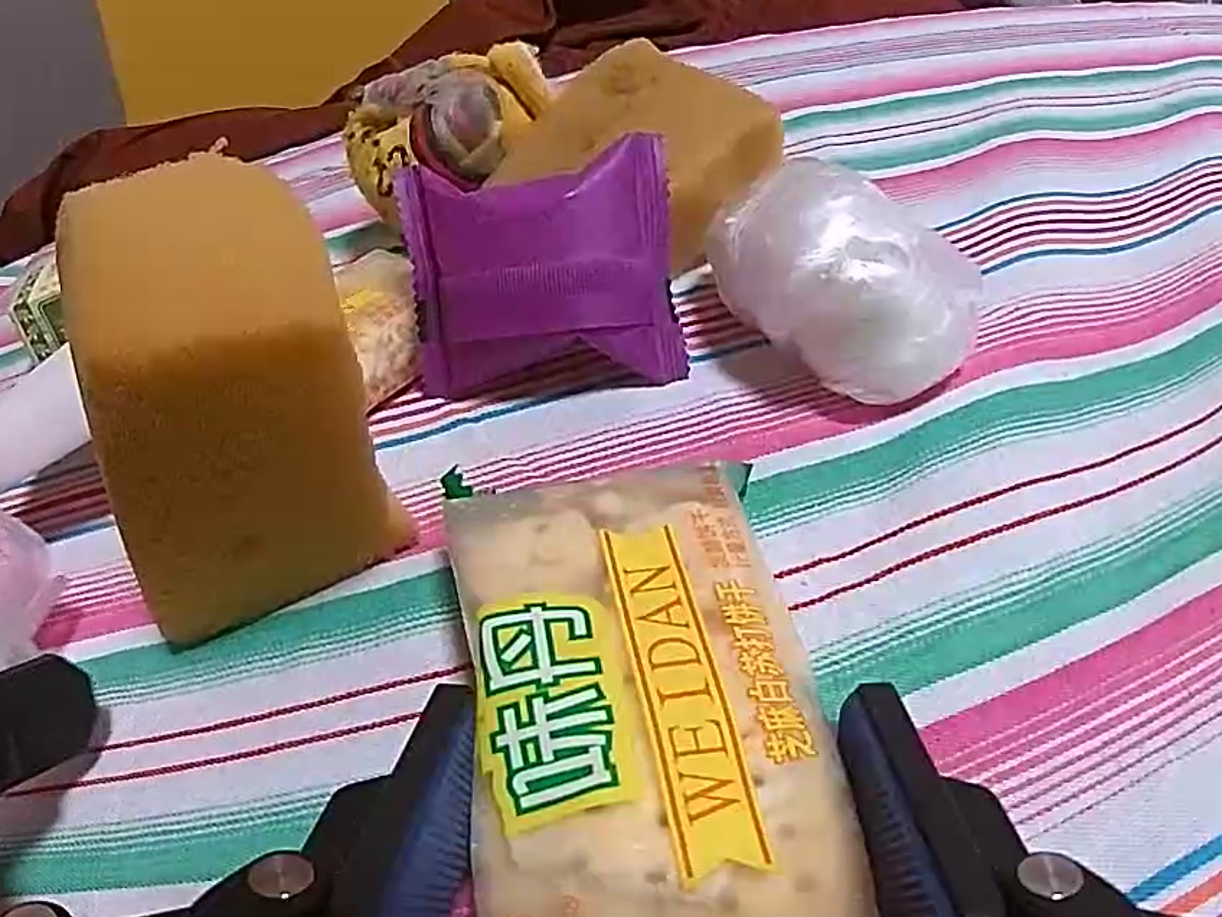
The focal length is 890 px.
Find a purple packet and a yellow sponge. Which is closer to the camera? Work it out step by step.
Purple packet: pixel (532, 271), depth ~ 18.9 cm
Yellow sponge: pixel (212, 351), depth ~ 10.9 cm
Compare the depths: 10.9 < 18.9
Closer to the camera: yellow sponge
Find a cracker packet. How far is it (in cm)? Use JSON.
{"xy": [667, 851], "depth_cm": 9.7}
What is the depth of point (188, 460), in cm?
11.9
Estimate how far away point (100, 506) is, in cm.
19.8
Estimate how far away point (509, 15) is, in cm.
51.7
